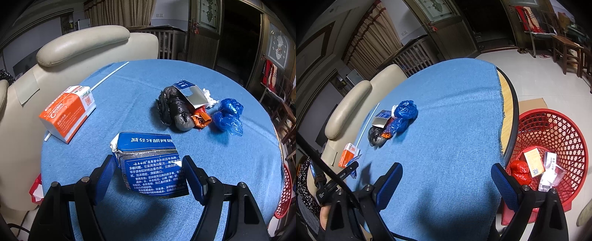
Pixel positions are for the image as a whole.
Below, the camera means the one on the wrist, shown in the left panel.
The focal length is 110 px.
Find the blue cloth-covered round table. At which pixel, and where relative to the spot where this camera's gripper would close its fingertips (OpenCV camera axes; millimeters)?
(213,157), offset (126, 23, 57)

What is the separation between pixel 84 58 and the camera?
1.272ft

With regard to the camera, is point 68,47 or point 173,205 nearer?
point 173,205

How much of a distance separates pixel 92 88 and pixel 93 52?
0.225 meters

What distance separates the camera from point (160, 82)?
1.259ft

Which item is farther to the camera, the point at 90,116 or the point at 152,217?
the point at 90,116

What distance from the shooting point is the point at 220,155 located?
190 mm

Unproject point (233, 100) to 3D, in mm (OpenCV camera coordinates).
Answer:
(212, -68, 218)

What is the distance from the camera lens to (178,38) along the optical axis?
149.9 centimetres

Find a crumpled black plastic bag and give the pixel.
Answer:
(173, 109)

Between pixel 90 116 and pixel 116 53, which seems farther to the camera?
pixel 116 53

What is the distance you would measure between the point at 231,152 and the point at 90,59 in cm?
62.7

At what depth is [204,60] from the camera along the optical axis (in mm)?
1651

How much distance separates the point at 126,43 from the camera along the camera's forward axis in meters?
0.532

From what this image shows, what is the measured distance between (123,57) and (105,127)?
530 millimetres

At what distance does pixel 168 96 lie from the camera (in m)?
0.247

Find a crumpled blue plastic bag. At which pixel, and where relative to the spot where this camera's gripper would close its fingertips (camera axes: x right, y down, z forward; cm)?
[229, 115], offset (18.0, -6.2, 7.0)

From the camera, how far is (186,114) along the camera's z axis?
0.215 m

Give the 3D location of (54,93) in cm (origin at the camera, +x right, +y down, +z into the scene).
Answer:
(-39.1, -14.2, 34.4)

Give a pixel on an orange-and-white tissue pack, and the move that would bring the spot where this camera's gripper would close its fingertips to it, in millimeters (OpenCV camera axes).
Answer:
[68,113], offset (-164, -64, 64)

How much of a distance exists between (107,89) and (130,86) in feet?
0.251
